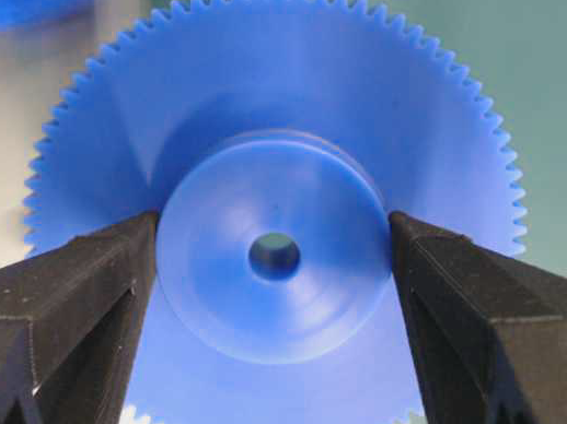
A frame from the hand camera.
* **camera range to the point at (534, 371):** 88 millimetres
* **distance camera to the point at (354, 316):** 164 millimetres
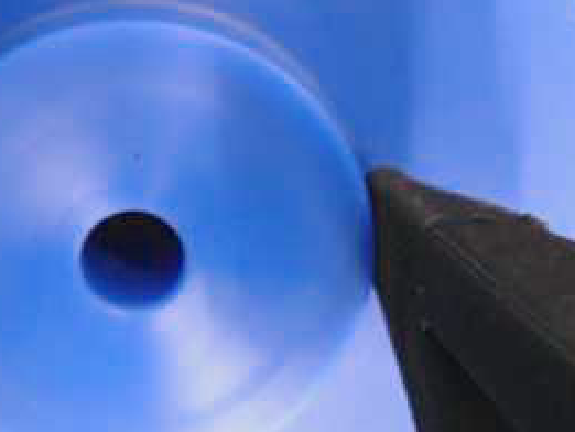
* **camera range to the point at (221, 331):** 162 millimetres
* **distance camera to the point at (45, 250):** 157 millimetres
